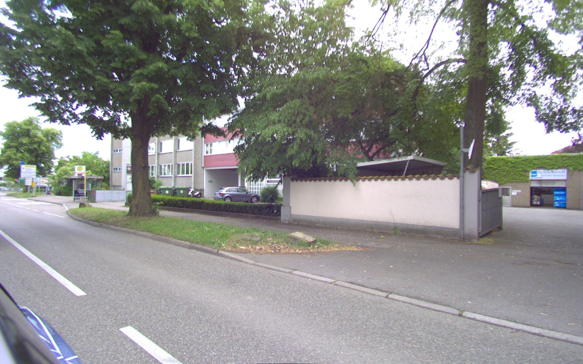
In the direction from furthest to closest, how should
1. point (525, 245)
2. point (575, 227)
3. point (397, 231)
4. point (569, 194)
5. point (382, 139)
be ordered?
point (569, 194), point (382, 139), point (575, 227), point (397, 231), point (525, 245)

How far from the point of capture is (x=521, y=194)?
1325 inches

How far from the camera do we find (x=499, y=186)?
9324mm

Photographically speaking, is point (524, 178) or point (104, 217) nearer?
point (104, 217)

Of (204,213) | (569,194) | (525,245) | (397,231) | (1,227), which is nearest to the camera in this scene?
(525,245)

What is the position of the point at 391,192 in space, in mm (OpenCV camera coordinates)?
(3253, 338, 9455)

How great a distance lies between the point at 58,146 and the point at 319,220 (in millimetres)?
69406

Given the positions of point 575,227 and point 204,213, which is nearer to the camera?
point 575,227

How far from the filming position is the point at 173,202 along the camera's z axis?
18756 millimetres

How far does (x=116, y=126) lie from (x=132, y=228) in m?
6.35

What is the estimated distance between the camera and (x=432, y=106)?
10.3 meters

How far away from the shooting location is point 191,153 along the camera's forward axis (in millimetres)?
37929

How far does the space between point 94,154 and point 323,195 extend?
5757 centimetres

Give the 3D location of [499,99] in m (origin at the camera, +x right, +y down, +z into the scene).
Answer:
(6.63, -2.46, 9.45)

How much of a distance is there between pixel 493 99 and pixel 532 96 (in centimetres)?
153

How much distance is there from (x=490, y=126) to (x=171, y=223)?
37.1ft

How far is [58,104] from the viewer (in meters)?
13.2

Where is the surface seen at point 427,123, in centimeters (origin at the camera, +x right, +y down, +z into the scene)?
(537, -214, 1157)

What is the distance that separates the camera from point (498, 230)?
359 inches

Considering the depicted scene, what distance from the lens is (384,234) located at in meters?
9.34

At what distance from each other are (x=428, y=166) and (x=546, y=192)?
1615 inches

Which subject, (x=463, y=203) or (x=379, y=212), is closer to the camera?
(x=463, y=203)

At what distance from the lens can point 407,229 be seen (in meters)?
9.08
